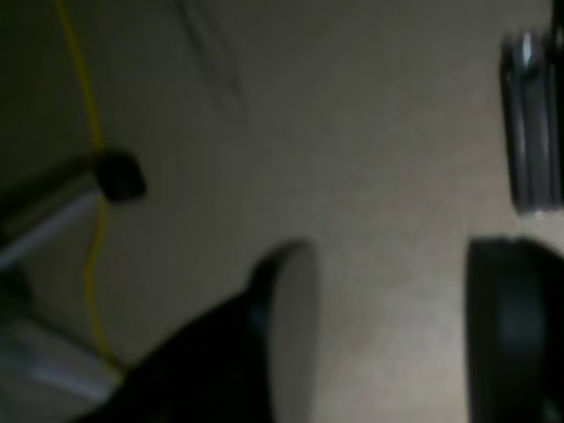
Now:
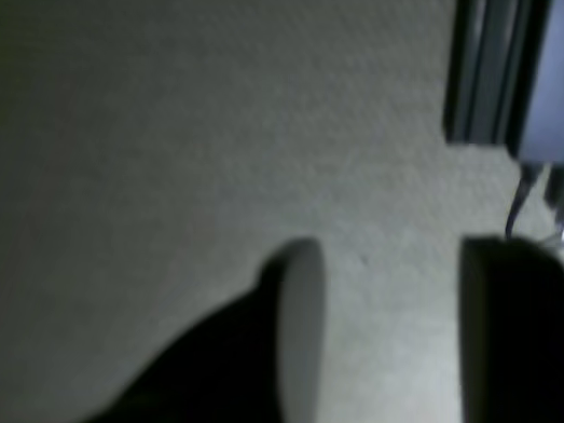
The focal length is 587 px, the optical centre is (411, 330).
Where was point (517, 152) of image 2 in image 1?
out of view
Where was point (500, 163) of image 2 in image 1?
out of view
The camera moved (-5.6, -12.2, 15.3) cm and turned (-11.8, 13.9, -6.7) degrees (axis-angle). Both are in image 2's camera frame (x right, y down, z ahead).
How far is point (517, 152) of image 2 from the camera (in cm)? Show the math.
Same point in image 1: out of view, so can't triangulate
Depth by eye: about 58.7 cm
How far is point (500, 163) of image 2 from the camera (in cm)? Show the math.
Same point in image 1: out of view, so can't triangulate
Depth by eye: about 70.7 cm
